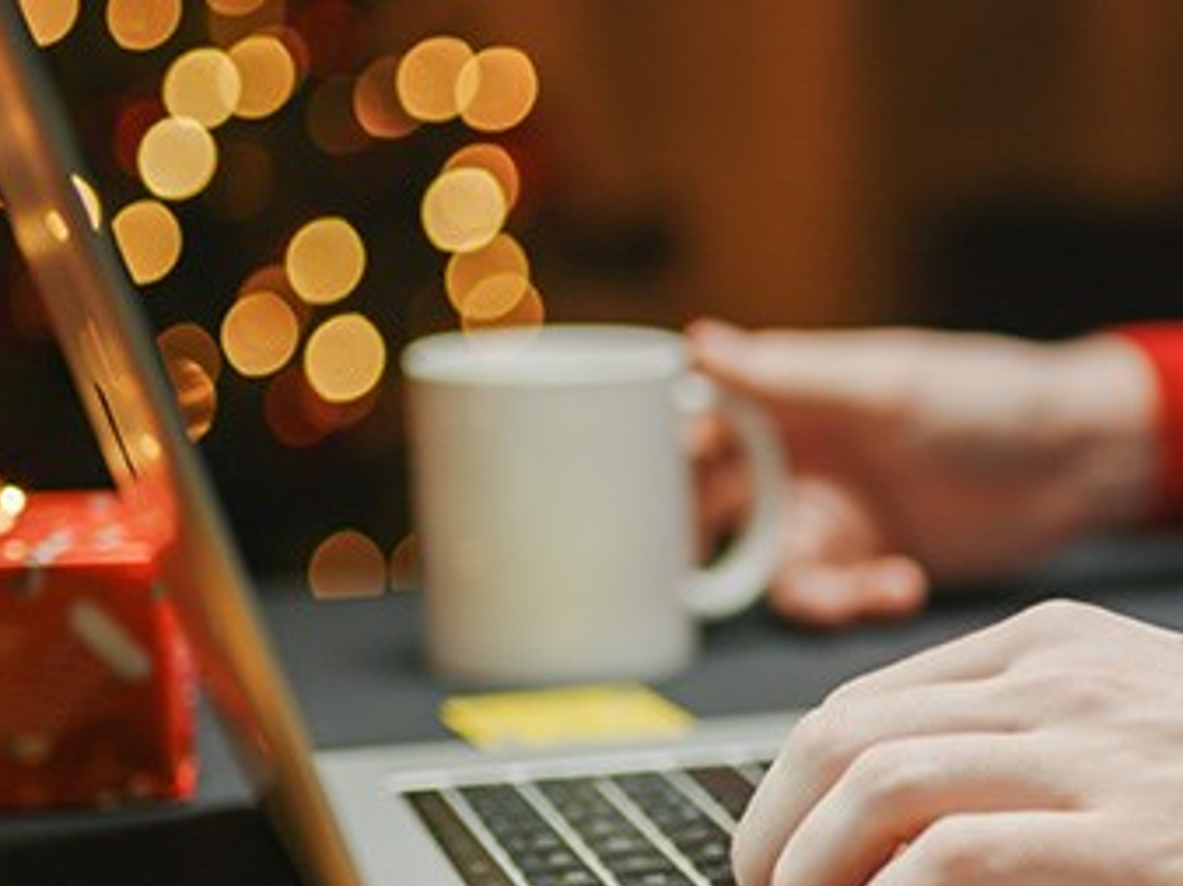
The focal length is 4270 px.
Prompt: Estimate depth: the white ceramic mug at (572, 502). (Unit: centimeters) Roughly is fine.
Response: ~121 centimeters.

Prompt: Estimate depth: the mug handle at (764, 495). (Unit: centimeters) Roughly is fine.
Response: ~128 centimeters.

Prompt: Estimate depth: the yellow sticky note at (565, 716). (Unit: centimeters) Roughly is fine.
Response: ~117 centimeters.

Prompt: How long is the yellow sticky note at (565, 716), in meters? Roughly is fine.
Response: ~0.07 meters.

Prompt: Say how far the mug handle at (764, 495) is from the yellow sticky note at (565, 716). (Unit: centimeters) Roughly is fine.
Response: ~14 centimeters.

